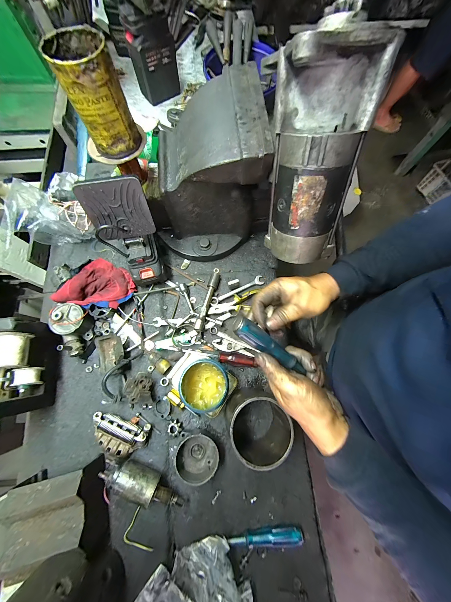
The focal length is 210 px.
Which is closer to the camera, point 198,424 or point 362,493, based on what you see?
point 362,493

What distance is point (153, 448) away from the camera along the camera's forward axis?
425mm

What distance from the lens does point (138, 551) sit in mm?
379

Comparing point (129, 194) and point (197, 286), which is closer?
point (129, 194)

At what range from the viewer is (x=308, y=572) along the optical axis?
389 millimetres

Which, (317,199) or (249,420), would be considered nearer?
(317,199)

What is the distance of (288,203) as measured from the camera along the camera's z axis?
25.3 centimetres

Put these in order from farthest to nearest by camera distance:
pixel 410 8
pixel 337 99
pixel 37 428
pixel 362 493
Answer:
pixel 410 8
pixel 37 428
pixel 362 493
pixel 337 99

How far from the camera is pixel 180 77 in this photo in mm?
688

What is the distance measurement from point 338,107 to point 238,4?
3.473ft

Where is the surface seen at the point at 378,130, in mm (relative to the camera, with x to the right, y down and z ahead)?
(1368, -1528, 1870)

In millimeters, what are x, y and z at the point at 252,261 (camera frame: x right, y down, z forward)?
(72, -104, 547)

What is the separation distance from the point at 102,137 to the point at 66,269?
325 mm

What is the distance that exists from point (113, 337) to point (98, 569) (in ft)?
1.21

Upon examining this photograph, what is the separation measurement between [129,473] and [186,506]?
134 mm

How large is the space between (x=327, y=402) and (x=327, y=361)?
303 millimetres

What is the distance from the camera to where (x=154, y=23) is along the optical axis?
508 millimetres

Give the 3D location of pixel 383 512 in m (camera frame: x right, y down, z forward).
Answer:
(0.169, 0.226, 0.224)

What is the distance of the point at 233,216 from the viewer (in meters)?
0.47

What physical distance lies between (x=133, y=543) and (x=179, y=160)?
0.70 metres

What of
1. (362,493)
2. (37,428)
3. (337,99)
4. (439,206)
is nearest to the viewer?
(337,99)

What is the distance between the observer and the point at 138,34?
19.97 inches

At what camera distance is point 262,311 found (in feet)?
1.04
